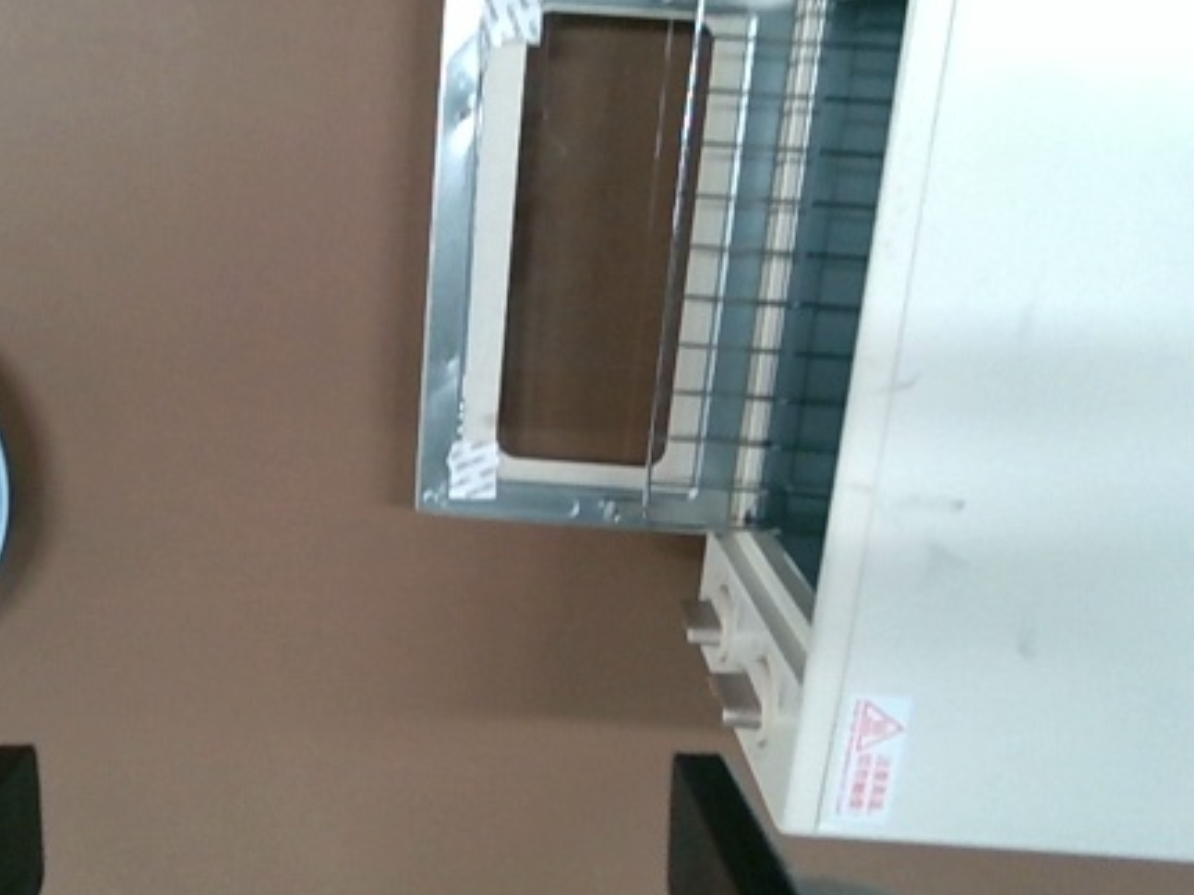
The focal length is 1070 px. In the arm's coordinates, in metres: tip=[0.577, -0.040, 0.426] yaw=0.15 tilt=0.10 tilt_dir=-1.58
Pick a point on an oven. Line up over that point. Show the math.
Oven: pixel (1067, 358)
Spot straight below the gripper: (437, 318)
Offset right in the image ≈ 0.220 m
Offset up in the image ≈ 0.009 m (measured parallel to the ground, though from here the point appears below the landing spot)
Image right, in the arm's axes = (cos(yaw), sin(yaw)) = (cos(0.15), sin(0.15)) = (0.989, 0.149)
Image up, in the arm's axes = (-sin(yaw), cos(yaw)) = (-0.149, 0.989)
Move = offset right × image right + offset up × image up = 0.220 × (0.989, 0.149) + 0.009 × (-0.149, 0.989) = (0.216, 0.042) m
Goal = tip + move = (0.577, -0.040) + (0.216, 0.042) = (0.793, 0.002) m
Length of the move = √(0.216² + 0.042²) = 0.220 m
Already lined up (within 0.02 m)? 0.220 ≥ 0.02, so no
